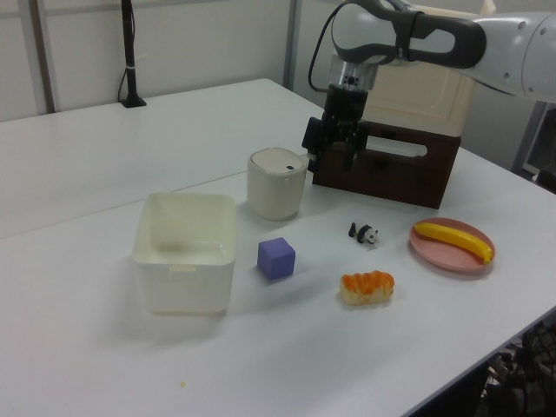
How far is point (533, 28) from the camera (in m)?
0.656
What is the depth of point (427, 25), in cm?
71.8
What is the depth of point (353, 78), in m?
0.935
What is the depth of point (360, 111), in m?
0.978
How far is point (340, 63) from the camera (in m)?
0.940
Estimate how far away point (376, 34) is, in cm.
77.3
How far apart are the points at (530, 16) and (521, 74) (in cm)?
7.3
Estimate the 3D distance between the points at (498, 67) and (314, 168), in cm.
40.6
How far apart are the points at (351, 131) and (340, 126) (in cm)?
2.9
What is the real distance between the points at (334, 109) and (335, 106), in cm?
0.7
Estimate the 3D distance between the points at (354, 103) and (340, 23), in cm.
18.6
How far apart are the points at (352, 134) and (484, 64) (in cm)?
35.3
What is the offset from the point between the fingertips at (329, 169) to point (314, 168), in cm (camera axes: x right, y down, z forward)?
-3.3, 0.1, -3.8
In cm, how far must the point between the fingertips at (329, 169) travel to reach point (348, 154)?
5.4
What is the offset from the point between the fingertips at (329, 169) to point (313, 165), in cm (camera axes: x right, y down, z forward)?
-3.5, -0.5, -4.1
